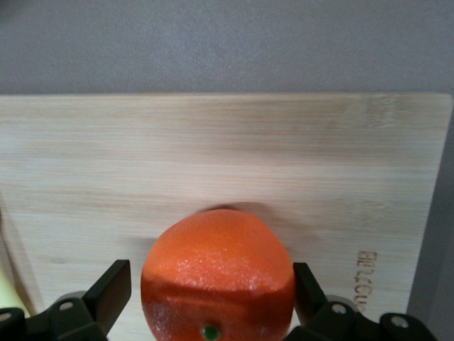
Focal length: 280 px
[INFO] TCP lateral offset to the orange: Right 6mm.
